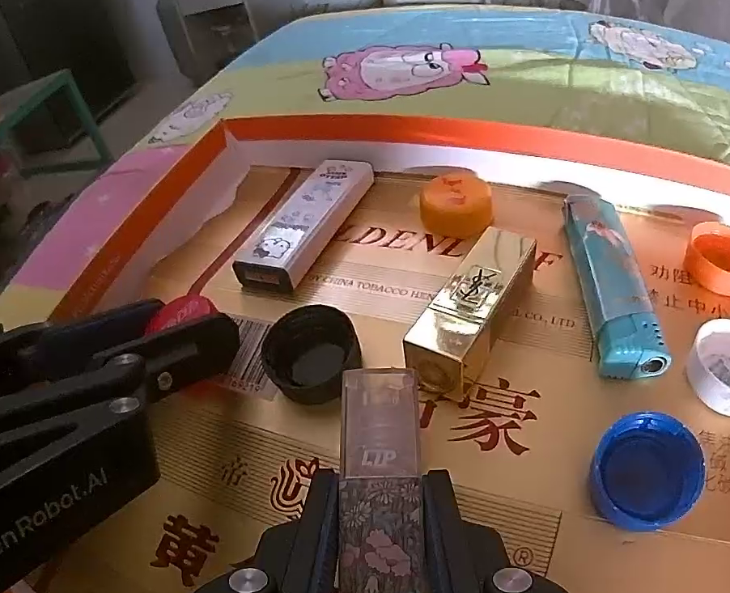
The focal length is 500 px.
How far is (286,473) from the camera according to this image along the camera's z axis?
0.136 m

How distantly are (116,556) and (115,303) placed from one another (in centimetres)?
10.5

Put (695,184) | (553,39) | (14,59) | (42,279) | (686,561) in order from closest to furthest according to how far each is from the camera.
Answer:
(686,561) → (695,184) → (42,279) → (553,39) → (14,59)

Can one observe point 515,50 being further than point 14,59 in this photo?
No

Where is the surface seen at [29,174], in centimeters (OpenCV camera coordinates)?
(-143.8, -56.8, 176.0)

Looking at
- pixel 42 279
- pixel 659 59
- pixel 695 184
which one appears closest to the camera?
pixel 695 184

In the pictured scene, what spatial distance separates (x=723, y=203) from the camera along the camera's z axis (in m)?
0.161

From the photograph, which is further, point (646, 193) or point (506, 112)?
point (506, 112)

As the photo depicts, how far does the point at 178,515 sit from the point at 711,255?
0.675 feet

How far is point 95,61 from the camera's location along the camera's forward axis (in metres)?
2.121

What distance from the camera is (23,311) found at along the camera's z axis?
0.730ft

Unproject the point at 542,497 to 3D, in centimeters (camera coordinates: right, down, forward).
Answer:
(4.6, 5.2, 11.7)

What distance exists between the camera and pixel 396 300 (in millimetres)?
171

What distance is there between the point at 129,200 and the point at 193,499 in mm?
198

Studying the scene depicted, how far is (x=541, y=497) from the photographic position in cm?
11.7

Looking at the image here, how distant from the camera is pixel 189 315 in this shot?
16.2cm

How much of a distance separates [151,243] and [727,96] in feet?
1.195

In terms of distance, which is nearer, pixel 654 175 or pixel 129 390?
pixel 129 390

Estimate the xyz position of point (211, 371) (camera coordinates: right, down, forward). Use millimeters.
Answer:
(-48, 23, 149)

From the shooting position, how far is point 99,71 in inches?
85.07

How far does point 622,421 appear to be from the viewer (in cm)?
11.2
